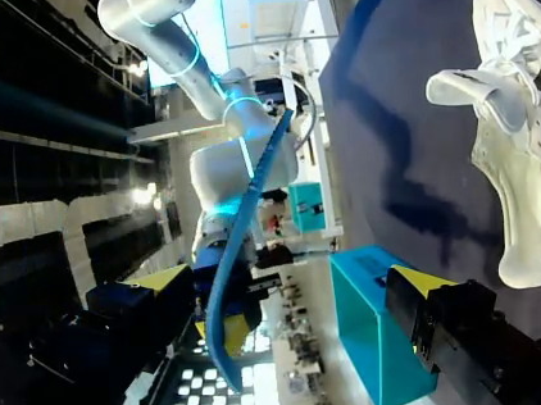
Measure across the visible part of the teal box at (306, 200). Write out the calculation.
True size ≈ 29.0 cm
Edges: (304, 183), (310, 230)
Size in the image = √((310 - 304)² + (230 - 183)²) = 47 px
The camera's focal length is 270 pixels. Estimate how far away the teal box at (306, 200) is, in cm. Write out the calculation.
Distance = focal length × true size / size in the image = 270 × 29.0 / 47 = 166.6 cm
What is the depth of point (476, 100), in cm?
13.2
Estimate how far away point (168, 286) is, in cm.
8.2
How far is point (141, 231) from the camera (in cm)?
591.1
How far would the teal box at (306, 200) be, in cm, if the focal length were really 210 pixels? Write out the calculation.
Distance = focal length × true size / size in the image = 210 × 29.0 / 47 = 129.6 cm
